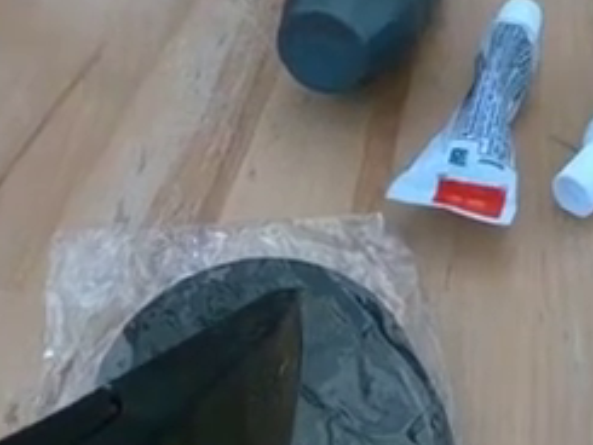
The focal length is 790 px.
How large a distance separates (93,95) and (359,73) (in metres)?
0.096

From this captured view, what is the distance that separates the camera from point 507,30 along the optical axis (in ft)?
0.791

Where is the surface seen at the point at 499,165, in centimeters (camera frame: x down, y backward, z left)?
(-1.6, -21.7, -5.8)

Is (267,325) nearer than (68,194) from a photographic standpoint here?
Yes

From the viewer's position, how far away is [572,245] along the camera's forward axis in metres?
0.215

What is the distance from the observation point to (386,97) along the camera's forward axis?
267mm

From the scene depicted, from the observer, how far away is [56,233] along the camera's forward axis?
0.240 metres

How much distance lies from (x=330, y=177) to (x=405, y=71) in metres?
0.058

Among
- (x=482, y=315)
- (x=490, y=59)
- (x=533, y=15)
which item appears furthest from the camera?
(x=533, y=15)

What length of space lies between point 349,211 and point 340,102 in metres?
0.050

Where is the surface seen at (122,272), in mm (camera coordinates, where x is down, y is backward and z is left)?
(13, -226, 46)

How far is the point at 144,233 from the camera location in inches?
9.26

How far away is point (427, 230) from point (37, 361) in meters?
0.107

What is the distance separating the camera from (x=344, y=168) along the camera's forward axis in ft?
0.808

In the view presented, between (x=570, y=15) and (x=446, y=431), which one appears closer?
(x=446, y=431)

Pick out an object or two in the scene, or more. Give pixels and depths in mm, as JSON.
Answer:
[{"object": "dark oblong bottle", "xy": [364, 6], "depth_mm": 243}]

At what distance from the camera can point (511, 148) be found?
0.732 ft

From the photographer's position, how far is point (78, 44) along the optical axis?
1.000 ft
